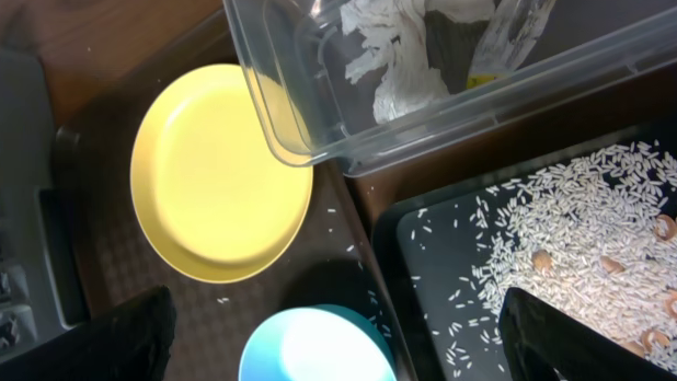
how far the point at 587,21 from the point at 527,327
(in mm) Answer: I get 236 mm.
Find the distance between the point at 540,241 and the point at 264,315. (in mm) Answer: Looks like 221 mm.
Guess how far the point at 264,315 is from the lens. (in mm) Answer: I'd say 304 mm.
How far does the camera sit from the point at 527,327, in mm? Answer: Roughly 78 mm.
